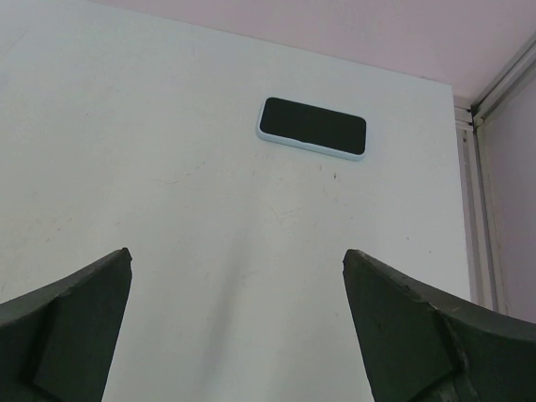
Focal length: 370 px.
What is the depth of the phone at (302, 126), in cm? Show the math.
Real size ≈ 14.7 cm
Edge pixels: (259, 116), (365, 141)
Size in pixels = √((365 - 259)² + (141 - 116)²) = 109 px
Distance from the camera = focal length × real size / size in pixels = 370 × 14.7 / 109 = 49.9 cm
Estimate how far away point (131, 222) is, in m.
0.42
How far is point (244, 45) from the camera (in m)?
0.58
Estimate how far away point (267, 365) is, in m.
0.36
